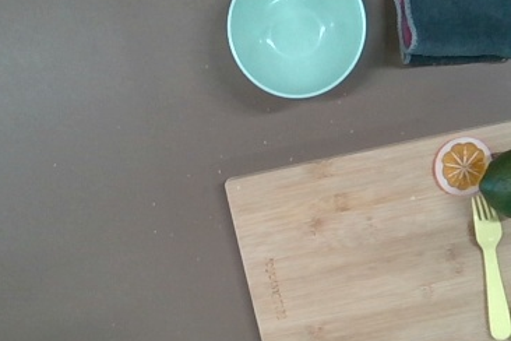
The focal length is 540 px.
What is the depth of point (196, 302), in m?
0.578
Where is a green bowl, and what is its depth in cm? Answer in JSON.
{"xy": [296, 18], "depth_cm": 50.3}
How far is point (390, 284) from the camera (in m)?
0.560
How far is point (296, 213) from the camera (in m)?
0.544
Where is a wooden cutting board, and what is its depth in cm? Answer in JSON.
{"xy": [362, 256], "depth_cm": 55.3}
